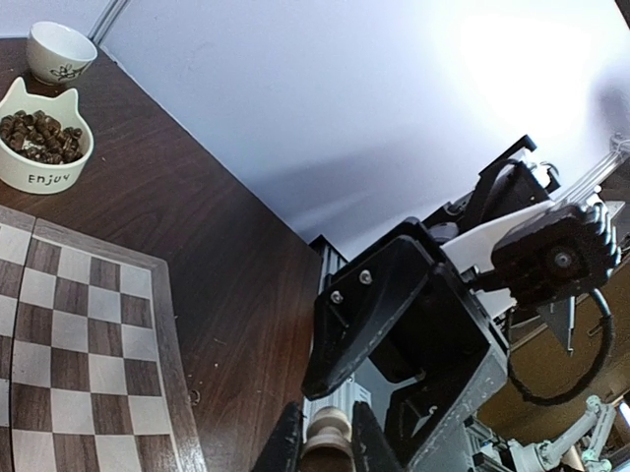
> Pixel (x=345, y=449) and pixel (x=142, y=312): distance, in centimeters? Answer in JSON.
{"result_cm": 24.2}
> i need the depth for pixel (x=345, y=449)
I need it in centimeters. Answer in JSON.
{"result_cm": 7.8}
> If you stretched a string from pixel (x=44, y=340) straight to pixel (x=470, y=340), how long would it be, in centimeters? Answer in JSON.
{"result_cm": 26.9}
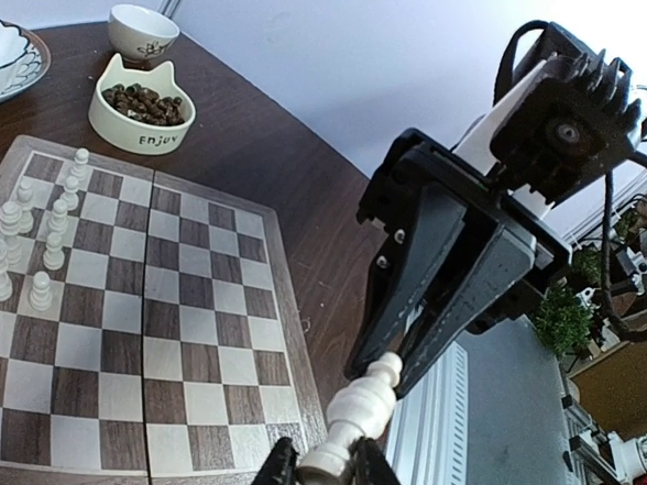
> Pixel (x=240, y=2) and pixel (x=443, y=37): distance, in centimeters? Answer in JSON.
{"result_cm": 42.0}
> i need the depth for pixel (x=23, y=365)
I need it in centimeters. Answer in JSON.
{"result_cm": 16.0}
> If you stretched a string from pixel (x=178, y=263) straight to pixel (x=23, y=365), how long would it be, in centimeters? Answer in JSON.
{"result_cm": 14.9}
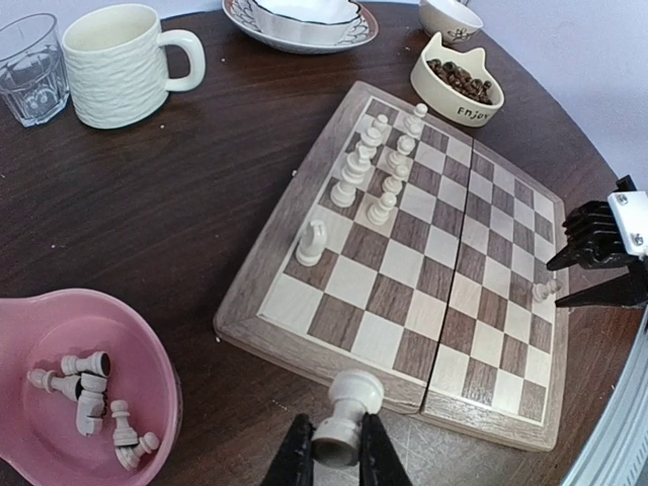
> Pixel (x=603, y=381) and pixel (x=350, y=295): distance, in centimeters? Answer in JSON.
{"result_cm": 32.6}
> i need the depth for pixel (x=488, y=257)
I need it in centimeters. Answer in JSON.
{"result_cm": 27.3}
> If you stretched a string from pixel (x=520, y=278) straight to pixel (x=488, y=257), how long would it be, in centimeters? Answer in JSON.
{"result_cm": 4.1}
